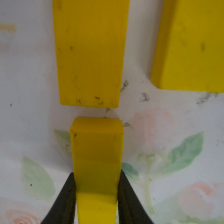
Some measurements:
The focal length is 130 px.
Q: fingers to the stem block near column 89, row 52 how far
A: 8.4 cm
